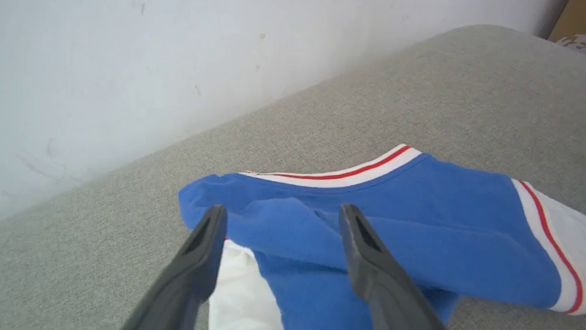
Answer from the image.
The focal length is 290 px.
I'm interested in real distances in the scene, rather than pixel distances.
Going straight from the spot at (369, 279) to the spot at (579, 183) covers 0.310 meters.
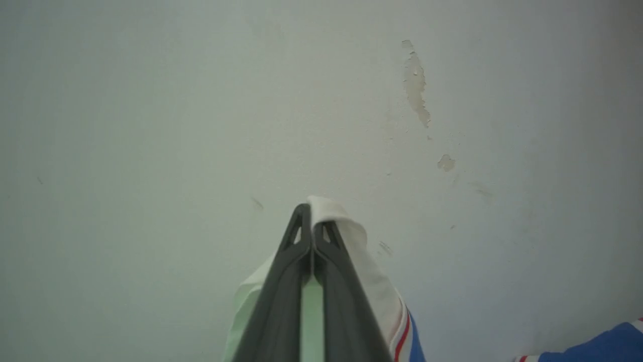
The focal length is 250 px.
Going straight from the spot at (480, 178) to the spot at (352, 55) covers 0.199 meters.
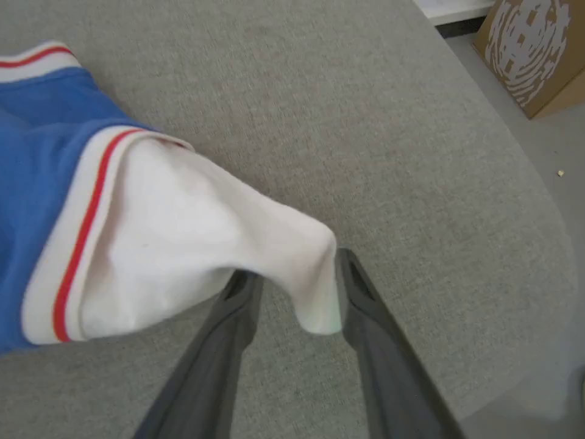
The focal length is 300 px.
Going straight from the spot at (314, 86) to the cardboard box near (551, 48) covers 0.625 meters.
